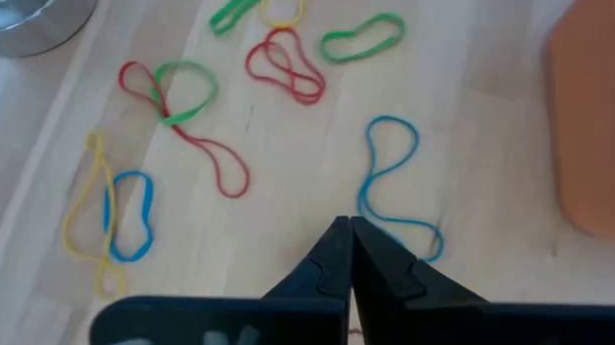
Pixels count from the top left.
- the spot at 490,97 z distance from camera: 26.1cm
- the spot at 70,334–the spot at 511,294 distance: 32.5cm
- nearer of the spot at 70,334 and the spot at 258,312: the spot at 258,312
- Euclidean the spot at 598,23–the spot at 107,238: 39.3cm
- sensor-to-spot at 107,238 distance: 24.8cm
- real distance the spot at 258,312 to the spot at 96,201: 27.4cm
